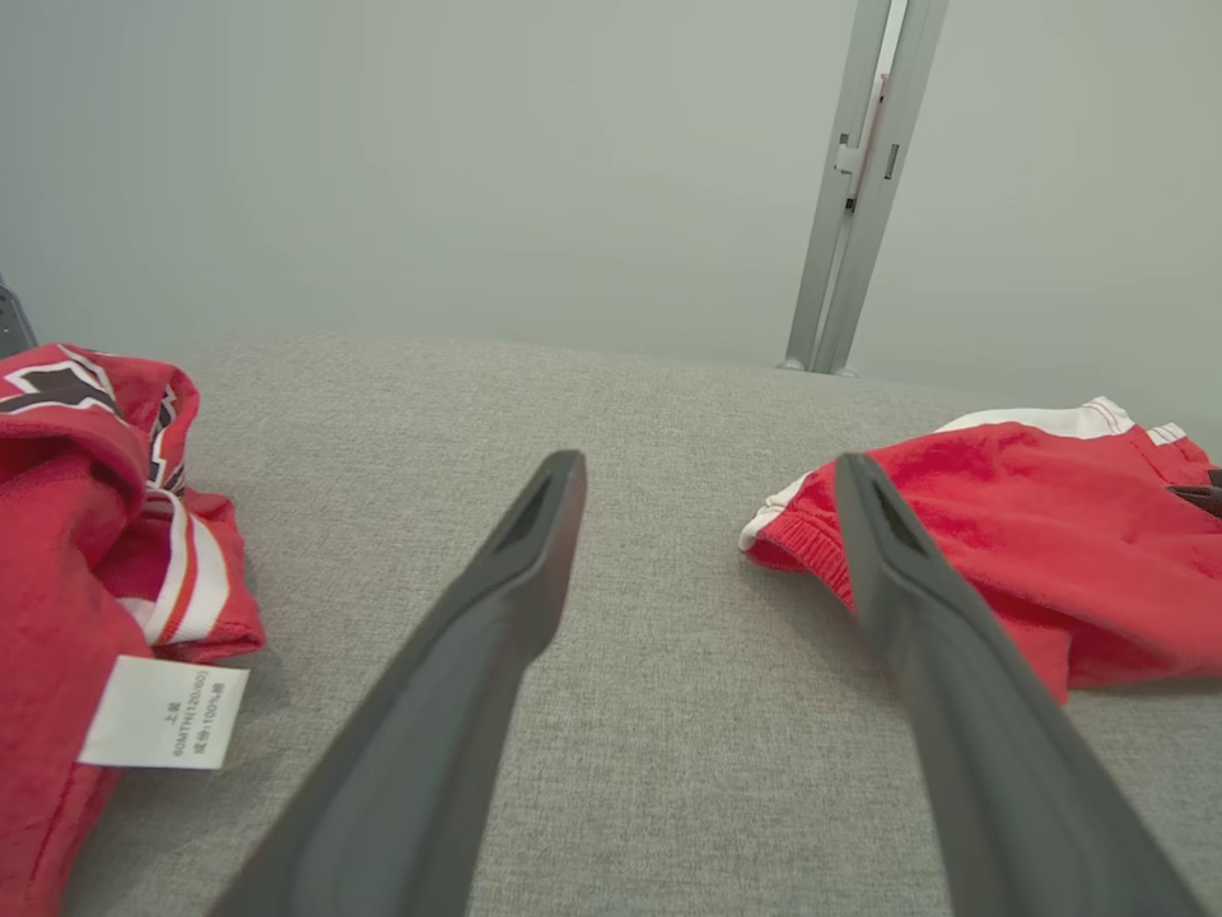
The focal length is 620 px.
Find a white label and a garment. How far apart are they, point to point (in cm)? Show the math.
White label: at (167, 708), depth ≈ 15.6 cm
Garment: at (60, 562), depth ≈ 14.7 cm
Offset in the image plane ≈ 4.4 cm
Depth offset = 15.6 - 14.7 = 0.9 cm
Distance = sqrt(offset in the image plane^2 + depth offset^2) = sqrt(4.4^2 + 0.9^2) = 4.5 cm
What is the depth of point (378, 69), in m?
0.61
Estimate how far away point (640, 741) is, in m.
0.21
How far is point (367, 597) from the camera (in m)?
0.24
